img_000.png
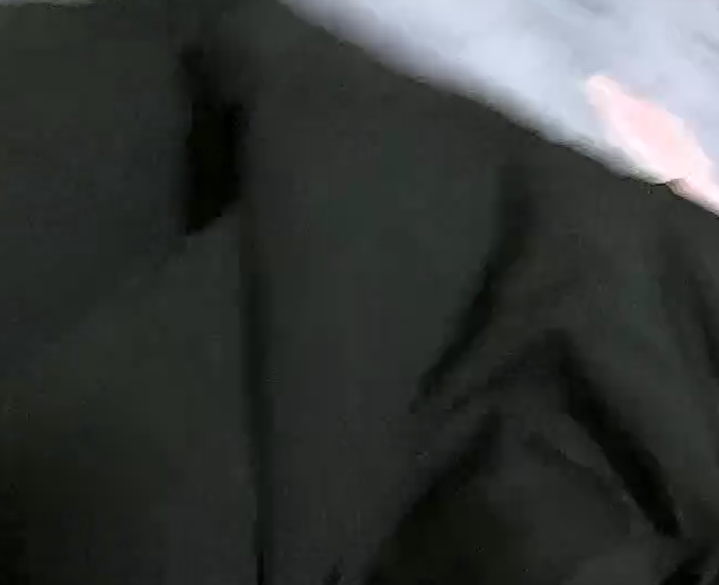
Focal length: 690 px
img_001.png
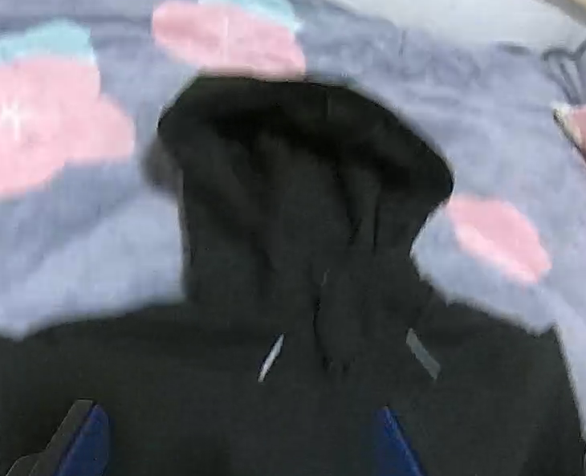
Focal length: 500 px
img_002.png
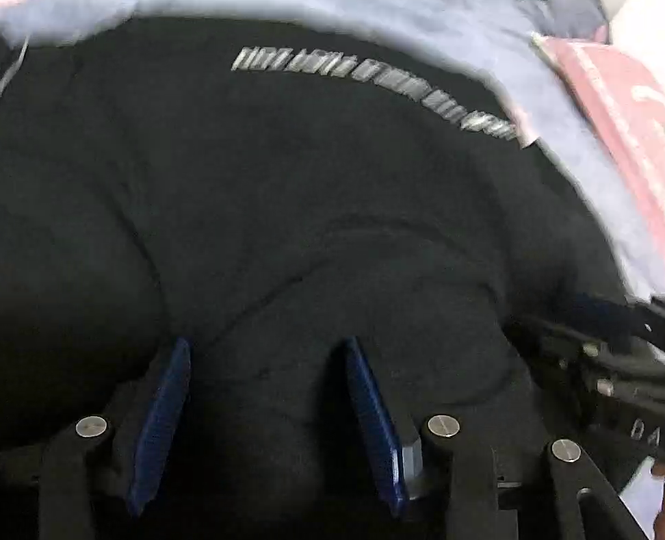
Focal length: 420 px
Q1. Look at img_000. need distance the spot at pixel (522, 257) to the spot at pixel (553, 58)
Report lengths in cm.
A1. around 33.8 centimeters

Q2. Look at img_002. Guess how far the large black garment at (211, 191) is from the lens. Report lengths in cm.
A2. around 13.8 centimeters

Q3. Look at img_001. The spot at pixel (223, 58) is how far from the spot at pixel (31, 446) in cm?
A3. around 51.2 centimeters

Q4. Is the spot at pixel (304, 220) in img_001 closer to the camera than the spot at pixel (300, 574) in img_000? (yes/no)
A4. no

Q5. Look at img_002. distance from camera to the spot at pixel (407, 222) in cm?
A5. around 16.1 centimeters

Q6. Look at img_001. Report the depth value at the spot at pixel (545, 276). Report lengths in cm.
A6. around 57.1 centimeters

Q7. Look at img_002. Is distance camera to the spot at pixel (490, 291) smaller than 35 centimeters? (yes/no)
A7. yes

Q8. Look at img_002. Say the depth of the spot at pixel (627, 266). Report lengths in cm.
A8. around 44.8 centimeters

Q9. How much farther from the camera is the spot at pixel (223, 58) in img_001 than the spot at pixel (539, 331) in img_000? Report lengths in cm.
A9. 44.0 centimeters

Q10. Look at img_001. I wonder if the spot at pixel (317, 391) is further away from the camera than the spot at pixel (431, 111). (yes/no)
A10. no

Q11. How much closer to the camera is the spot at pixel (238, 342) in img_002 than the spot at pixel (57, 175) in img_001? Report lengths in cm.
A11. 27.9 centimeters

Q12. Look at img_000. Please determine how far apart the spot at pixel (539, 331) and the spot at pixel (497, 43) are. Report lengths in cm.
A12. around 30.1 centimeters

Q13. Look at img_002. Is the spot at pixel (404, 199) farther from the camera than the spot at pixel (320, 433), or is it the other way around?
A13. the spot at pixel (404, 199)

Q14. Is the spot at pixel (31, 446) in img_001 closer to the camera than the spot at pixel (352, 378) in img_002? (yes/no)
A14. no

